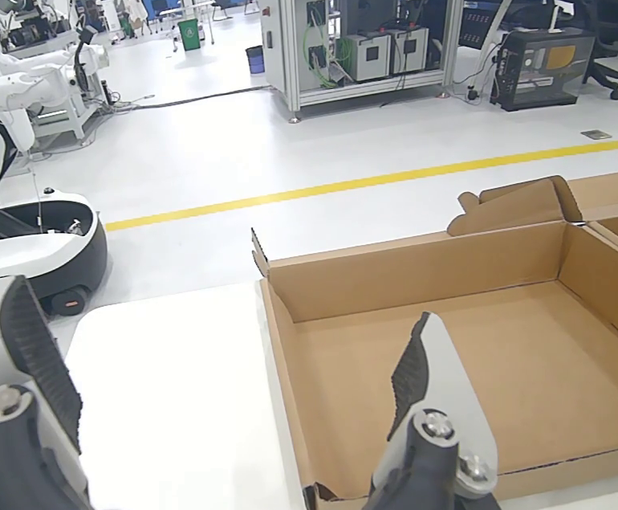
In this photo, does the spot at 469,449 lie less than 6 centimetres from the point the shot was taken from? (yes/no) No
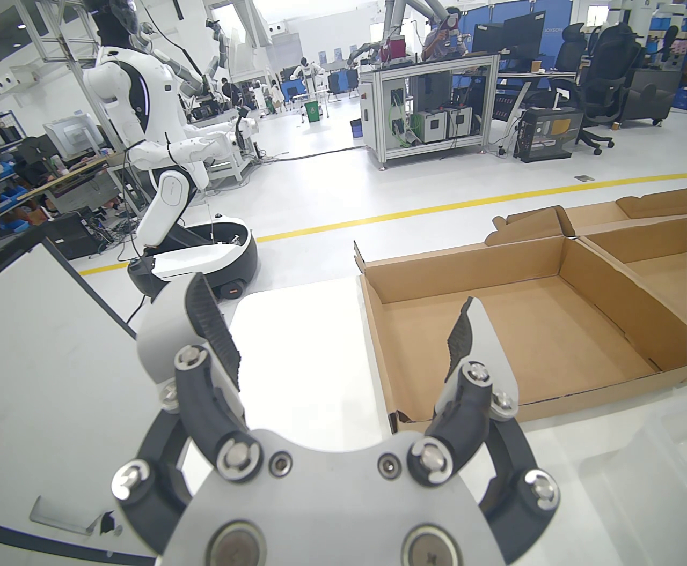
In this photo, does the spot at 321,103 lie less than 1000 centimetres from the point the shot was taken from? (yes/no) Yes
